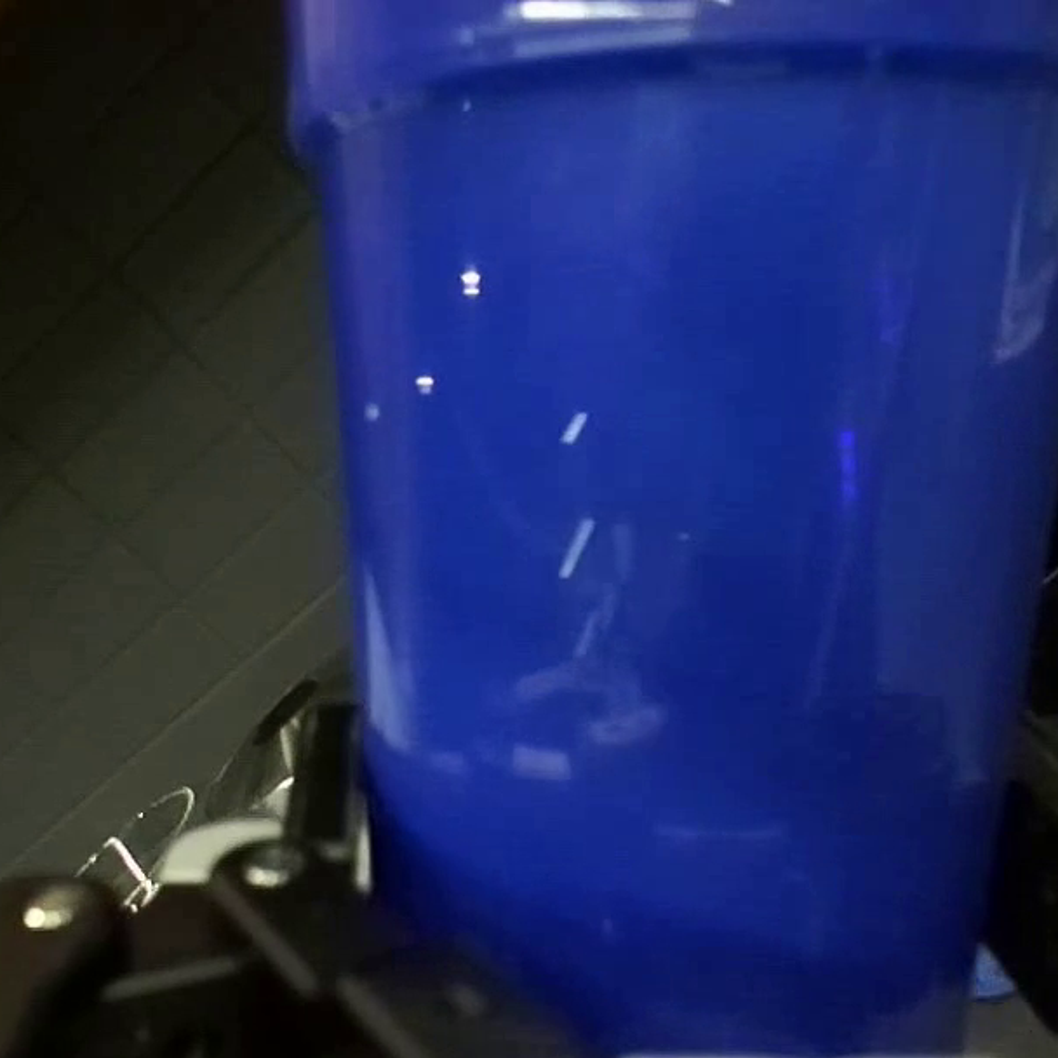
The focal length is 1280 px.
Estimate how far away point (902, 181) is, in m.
0.095
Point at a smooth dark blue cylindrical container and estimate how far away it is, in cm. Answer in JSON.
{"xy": [709, 214], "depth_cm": 9.5}
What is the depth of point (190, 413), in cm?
64.3
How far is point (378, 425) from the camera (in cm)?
11.7
